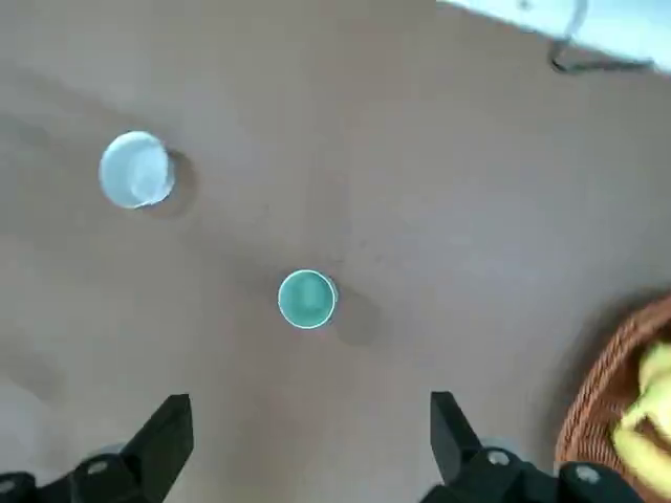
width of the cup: 0.083 metres.
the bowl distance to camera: 0.669 metres.
